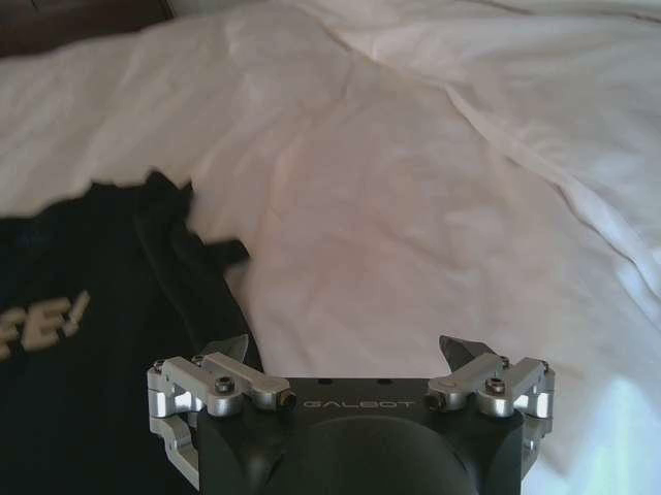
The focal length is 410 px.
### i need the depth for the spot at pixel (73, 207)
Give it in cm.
51.6

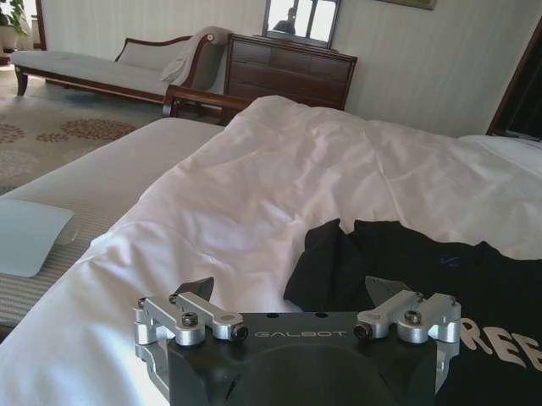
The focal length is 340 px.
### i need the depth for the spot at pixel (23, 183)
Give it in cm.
175.3

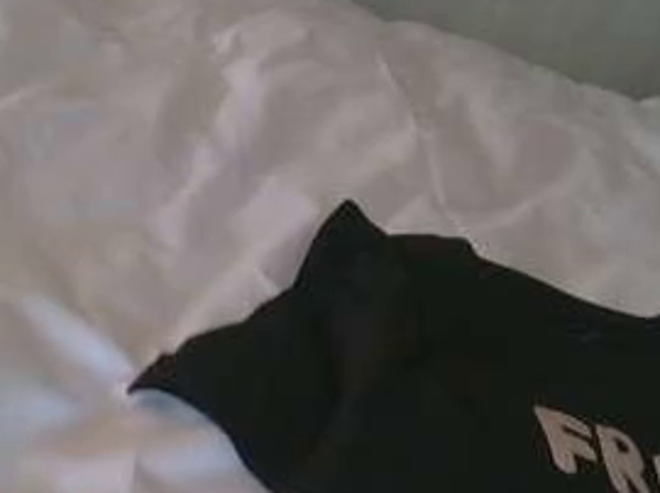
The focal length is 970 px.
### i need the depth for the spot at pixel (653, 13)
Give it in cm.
365.2

